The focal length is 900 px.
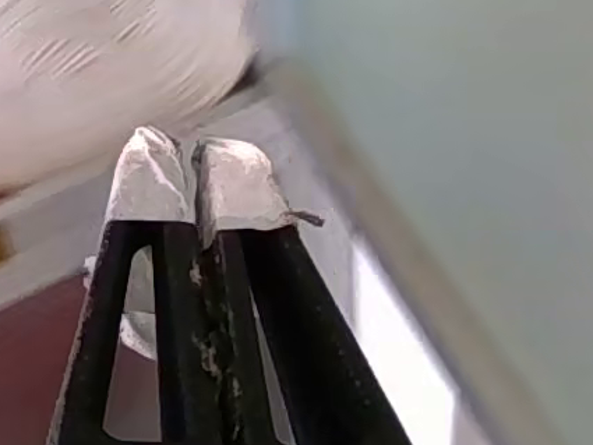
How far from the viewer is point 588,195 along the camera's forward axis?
375 millimetres

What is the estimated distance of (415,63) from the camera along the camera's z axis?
0.482 m

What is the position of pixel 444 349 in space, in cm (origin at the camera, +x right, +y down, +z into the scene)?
(7.2, 6.5, 49.2)

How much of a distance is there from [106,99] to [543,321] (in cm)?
33.6

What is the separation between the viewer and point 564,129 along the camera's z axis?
377mm

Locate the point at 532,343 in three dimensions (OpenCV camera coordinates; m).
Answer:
(0.103, 0.055, 0.441)

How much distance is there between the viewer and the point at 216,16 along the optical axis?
640 mm

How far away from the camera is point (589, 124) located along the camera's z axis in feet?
1.193

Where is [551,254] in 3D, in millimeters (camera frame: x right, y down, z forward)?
(103, 13, 408)

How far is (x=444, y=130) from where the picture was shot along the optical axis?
473 mm

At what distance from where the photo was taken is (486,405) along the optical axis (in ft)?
1.514

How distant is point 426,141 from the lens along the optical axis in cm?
49.2

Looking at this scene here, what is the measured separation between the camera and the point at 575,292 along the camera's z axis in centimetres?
40.0
